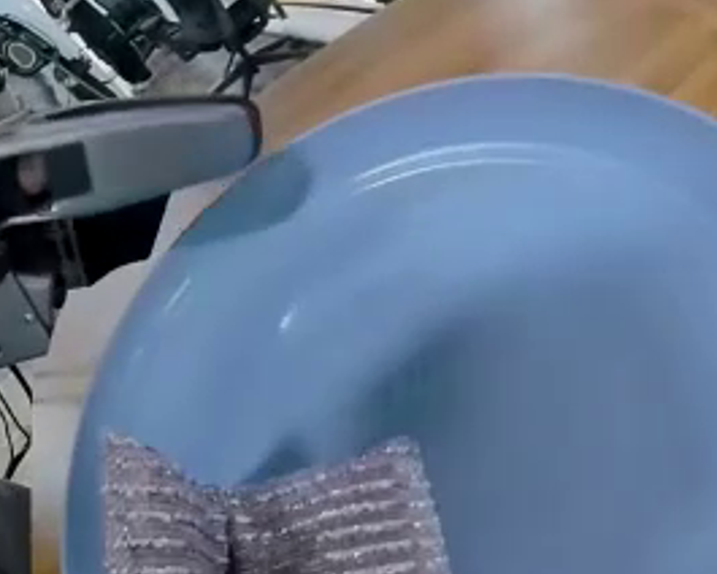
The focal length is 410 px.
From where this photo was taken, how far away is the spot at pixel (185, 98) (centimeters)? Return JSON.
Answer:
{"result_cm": 14.5}
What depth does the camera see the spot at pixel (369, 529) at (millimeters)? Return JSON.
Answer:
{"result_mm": 111}
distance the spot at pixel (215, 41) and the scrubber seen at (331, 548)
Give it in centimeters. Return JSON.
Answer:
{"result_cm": 215.4}
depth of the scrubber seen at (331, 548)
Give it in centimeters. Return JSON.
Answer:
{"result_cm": 10.5}
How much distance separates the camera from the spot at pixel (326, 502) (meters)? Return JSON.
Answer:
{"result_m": 0.113}
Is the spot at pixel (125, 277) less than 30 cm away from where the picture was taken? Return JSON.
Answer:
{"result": true}
